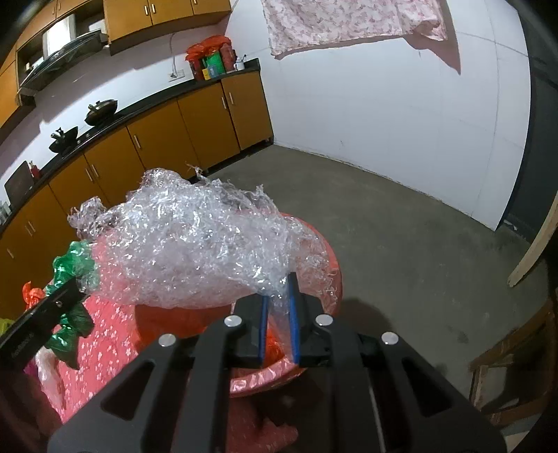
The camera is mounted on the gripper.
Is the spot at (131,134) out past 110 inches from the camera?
No
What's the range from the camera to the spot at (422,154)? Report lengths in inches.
The spot at (422,154) sits about 35.9 inches away.
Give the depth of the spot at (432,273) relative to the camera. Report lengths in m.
Its depth is about 0.678 metres.
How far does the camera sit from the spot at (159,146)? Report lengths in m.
Maybe 1.325 metres.
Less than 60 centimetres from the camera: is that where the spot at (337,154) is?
No
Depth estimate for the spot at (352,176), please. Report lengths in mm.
I'd estimate 1294 millimetres.
